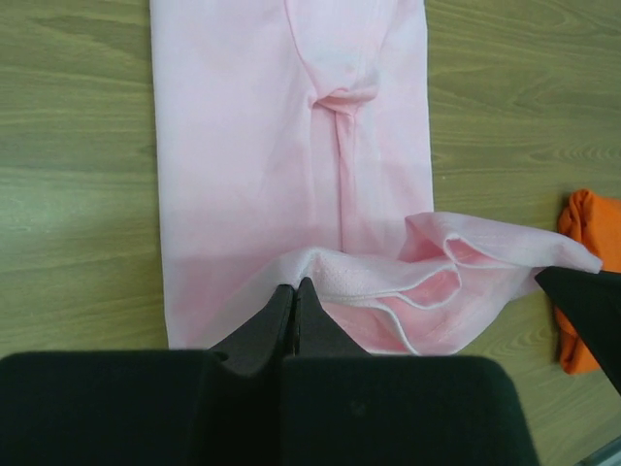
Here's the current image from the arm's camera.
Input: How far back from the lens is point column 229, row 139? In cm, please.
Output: About 26.8 cm from the camera.
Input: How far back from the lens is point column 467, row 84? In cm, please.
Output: About 37.9 cm from the camera.
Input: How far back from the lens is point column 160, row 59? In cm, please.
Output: About 24.5 cm from the camera.
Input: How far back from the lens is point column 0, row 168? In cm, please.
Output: About 21.0 cm from the camera.
